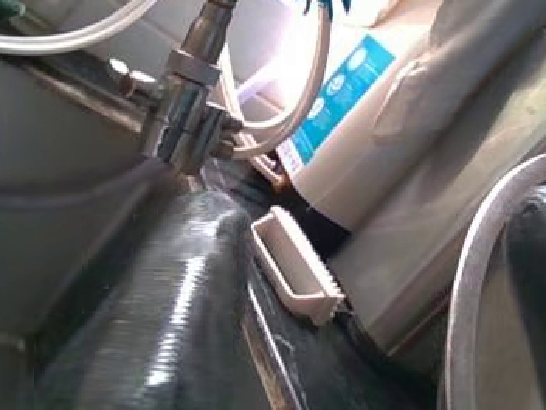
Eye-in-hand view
the spot at pixel (14, 78) z-depth ... 406 mm
closer: the spot at pixel (258, 319) or the spot at pixel (210, 62) ... the spot at pixel (210, 62)
the spot at pixel (449, 162) camera range ... 384 mm
lens-to-spot at pixel (14, 92) distance ... 411 mm
